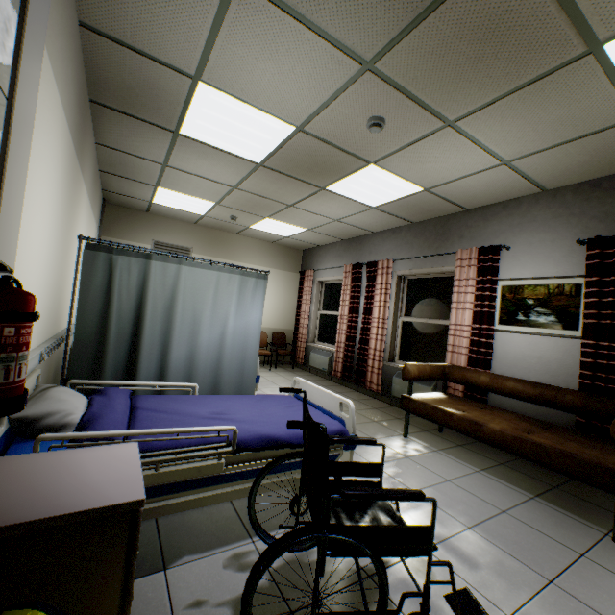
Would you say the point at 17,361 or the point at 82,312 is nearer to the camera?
the point at 17,361

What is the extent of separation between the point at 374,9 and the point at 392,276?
435 centimetres

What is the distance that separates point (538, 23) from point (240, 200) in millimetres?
4330

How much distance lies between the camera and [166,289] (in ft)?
10.2

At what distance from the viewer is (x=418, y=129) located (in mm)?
2906

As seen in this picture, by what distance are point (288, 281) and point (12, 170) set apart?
7.44 metres

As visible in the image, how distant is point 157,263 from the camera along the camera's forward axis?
9.97 feet

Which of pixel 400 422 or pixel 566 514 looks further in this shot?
pixel 400 422

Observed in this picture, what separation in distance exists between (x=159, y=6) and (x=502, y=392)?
4.70m

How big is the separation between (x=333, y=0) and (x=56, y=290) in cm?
289

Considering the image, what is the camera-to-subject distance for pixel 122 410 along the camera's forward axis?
192 cm

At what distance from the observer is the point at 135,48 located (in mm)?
2340

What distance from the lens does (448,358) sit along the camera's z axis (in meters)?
4.48

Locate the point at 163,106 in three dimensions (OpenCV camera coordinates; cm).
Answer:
(-139, -195, 298)

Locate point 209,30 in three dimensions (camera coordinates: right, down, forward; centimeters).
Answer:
(-67, -189, 210)

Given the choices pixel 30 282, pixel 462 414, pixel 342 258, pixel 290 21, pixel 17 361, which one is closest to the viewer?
pixel 17 361

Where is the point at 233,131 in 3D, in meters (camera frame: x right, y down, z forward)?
(-0.78, -1.87, 3.27)

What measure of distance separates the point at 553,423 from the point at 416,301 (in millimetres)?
2615

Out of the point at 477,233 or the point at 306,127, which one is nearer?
the point at 306,127

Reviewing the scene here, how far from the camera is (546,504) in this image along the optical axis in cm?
272

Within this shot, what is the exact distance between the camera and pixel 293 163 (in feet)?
12.6

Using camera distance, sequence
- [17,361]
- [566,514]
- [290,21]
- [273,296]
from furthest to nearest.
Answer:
[273,296] > [566,514] > [290,21] > [17,361]

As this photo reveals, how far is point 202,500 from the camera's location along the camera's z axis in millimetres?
1848
